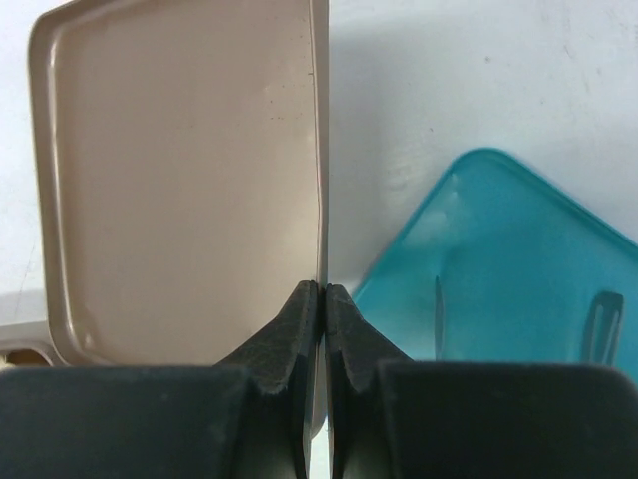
Depth reading at the spot at pixel (223, 128)? (Unit: inches) Leave out the unit.
6.5
I'd like the distance from the camera to the spot at pixel (351, 149). (Unit: inches) Leave out the unit.
10.1
Compare the depth of the spot at pixel (224, 336) and the spot at pixel (335, 96); which is closer to the camera?
spot at pixel (224, 336)
Need depth of the spot at pixel (321, 309) from the camera. (Unit: inches) Leave out the unit.
4.7
Please tell me the depth of the spot at pixel (110, 159) as seen from the camera. (Unit: inches) Leave out the unit.
7.7
